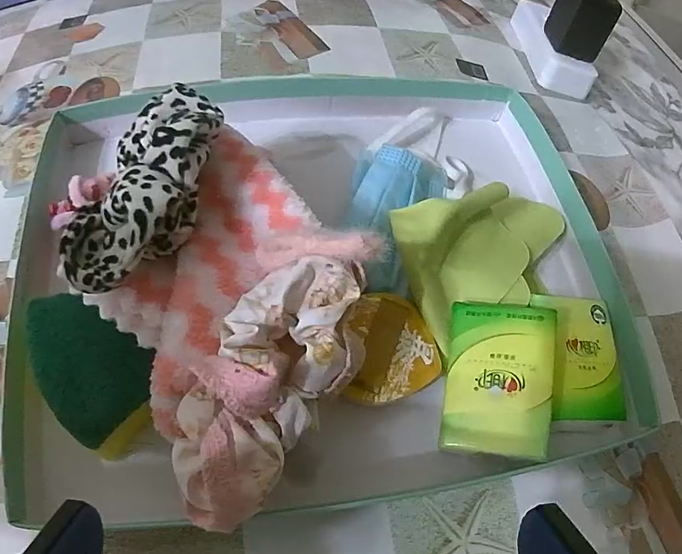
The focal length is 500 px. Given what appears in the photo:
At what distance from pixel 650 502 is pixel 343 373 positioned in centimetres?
19.0

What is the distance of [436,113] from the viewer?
31.0 cm

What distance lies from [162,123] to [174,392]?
0.353 feet

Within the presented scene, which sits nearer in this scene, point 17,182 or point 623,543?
point 623,543

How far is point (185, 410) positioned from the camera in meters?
0.16

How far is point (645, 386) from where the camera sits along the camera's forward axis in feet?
0.70

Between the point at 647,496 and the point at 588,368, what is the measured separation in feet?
0.28

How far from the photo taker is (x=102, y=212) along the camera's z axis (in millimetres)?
161

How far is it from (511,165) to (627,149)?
0.14 m

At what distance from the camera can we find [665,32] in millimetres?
580

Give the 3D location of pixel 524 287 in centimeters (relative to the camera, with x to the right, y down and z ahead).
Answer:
(8.9, 0.3, 23.3)

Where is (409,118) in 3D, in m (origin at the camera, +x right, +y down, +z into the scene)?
(0.042, -0.096, 0.288)

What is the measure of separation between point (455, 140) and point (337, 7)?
18.3 centimetres

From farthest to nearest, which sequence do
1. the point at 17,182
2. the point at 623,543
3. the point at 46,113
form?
the point at 46,113
the point at 17,182
the point at 623,543

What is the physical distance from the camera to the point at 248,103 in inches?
11.26

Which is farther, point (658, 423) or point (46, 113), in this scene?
point (46, 113)

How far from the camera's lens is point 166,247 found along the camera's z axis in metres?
0.18

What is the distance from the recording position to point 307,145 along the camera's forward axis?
0.29 m

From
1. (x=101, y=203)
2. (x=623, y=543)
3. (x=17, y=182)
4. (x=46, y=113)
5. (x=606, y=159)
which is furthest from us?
(x=606, y=159)

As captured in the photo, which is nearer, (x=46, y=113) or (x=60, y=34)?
(x=46, y=113)

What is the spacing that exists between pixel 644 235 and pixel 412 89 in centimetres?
18.5

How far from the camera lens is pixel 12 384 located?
0.17m

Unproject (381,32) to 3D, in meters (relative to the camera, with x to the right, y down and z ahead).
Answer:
(0.035, -0.204, 0.376)
